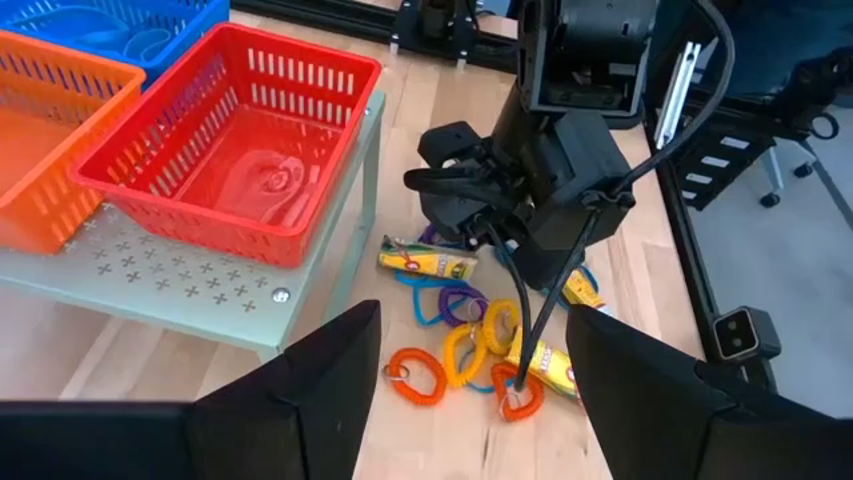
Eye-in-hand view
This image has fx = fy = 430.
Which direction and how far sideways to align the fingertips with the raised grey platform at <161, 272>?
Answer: left: 0.159 metres
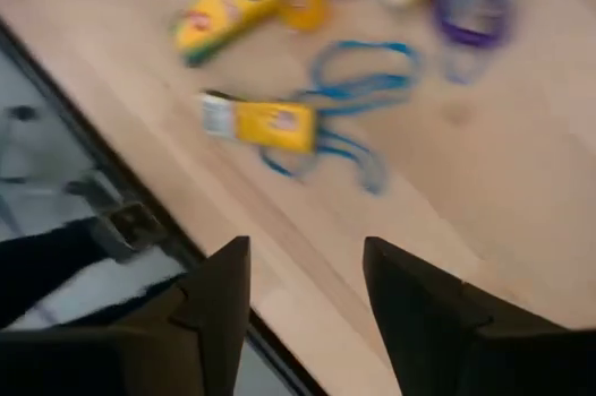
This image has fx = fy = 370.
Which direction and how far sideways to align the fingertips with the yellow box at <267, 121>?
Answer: left: 0.017 metres
